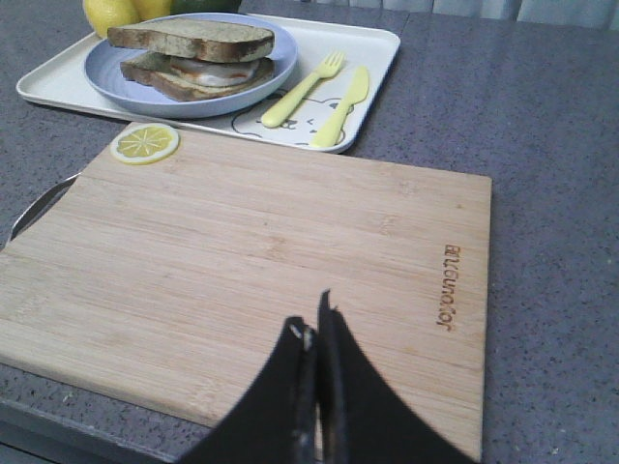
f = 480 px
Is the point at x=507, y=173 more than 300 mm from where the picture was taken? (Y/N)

Y

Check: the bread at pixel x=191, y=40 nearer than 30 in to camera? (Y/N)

Y

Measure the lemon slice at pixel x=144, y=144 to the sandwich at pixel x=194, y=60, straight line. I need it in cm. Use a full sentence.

Between the lemon slice at pixel x=144, y=144 and the sandwich at pixel x=194, y=60, the distance is 11.7 cm.

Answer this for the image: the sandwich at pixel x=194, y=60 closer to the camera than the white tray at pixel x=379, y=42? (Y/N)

Y

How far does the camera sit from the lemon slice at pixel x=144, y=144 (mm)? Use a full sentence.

The distance between the lens and the lemon slice at pixel x=144, y=144 is 423 mm.

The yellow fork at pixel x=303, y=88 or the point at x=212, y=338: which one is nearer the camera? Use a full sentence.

Of the yellow fork at pixel x=303, y=88 and the point at x=212, y=338, the one in front from the camera's view is the point at x=212, y=338.

